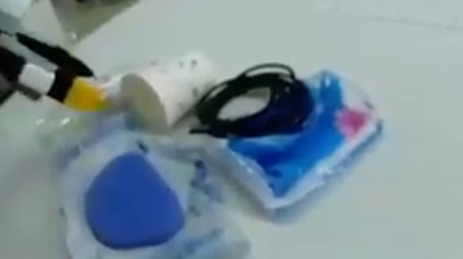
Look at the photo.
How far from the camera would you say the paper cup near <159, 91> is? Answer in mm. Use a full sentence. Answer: The camera sees the paper cup near <159, 91> at a depth of 297 mm.
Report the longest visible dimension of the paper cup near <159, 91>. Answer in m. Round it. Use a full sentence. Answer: The overall length of the paper cup near <159, 91> works out to 0.09 m.
